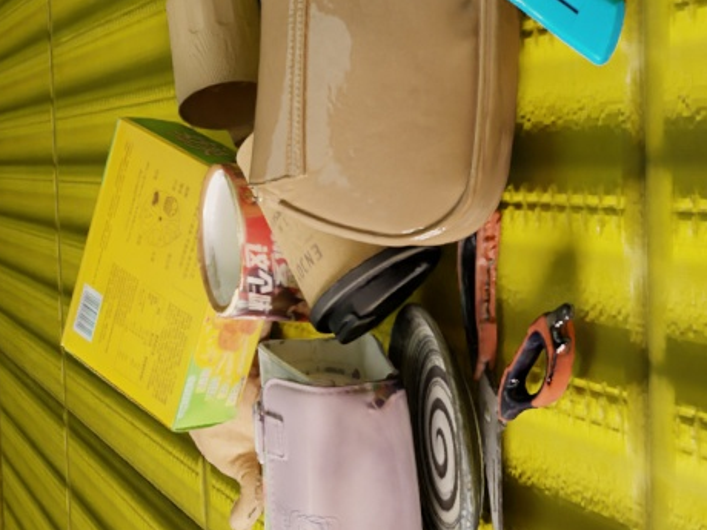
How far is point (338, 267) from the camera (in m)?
0.836
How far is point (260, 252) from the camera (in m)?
0.930
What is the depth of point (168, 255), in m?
1.091
